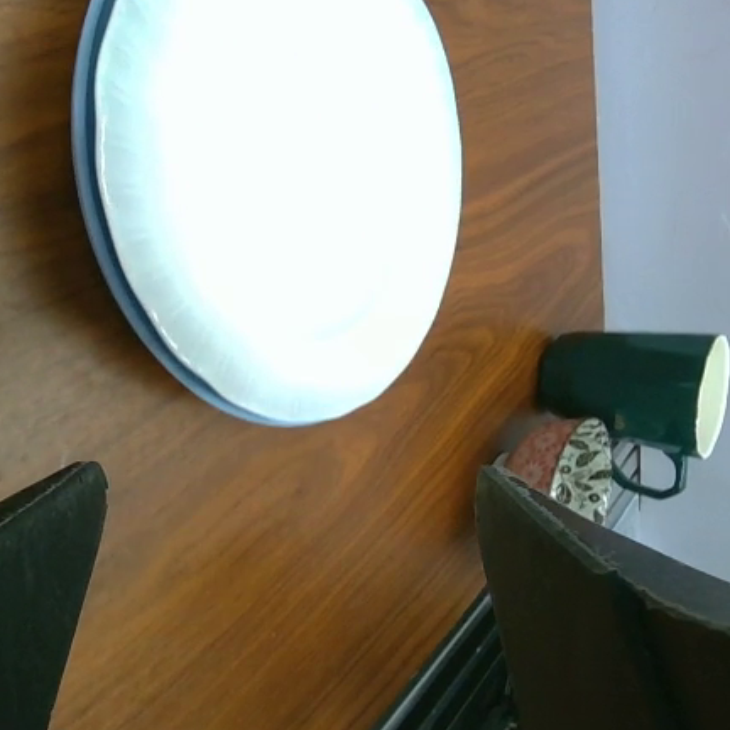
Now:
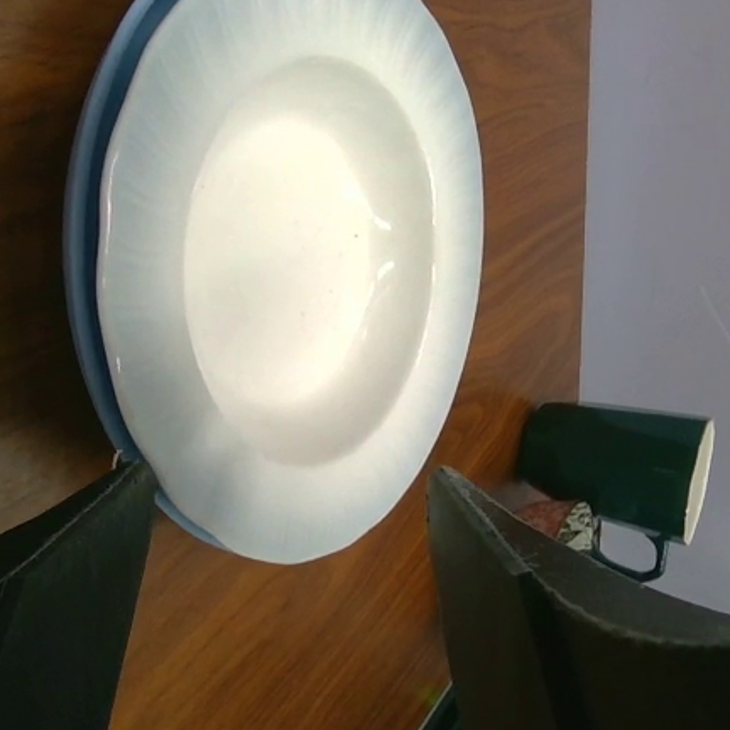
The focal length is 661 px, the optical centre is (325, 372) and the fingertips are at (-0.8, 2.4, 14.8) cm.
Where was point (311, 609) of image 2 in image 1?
[325, 499]
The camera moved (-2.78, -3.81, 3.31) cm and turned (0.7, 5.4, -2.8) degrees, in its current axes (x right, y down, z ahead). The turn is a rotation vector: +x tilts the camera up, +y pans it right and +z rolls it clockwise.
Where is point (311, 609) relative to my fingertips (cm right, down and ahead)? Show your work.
Match in image 1: (325, 499)
Lens distortion: small
Without the rotation = (325, 499) rotated by (-0.7, -5.4, 2.8) degrees = (256, 506)
Parallax in y = 506 - 609 = -103 px
Pixels from centre = 506 - 372 = 134 px
Depth = (focal length * move down - pixels from centre * move ahead) / parallax = (661 * (-3.81) - 134 * 3.31) / (-103) = (-2518.41 - 443.54) / (-103) = -2961.95 / (-103) = 28.8 cm
Right of the camera = (x - centre x) * depth / focal length = (311 - 325) * 28.8 / 661 = -0.6 cm
Down from the camera = (y - centre y) * depth / focal length = (609 - 372) * 28.8 / 661 = 10.3 cm
From the fingertips = (right, down, depth) - fingertips = (-0.6, 10.3, 28.8) - (-0.8, 2.4, 14.8) = (0.2, 7.9, 14.0) cm
Would closing now pinch that exact spot? no
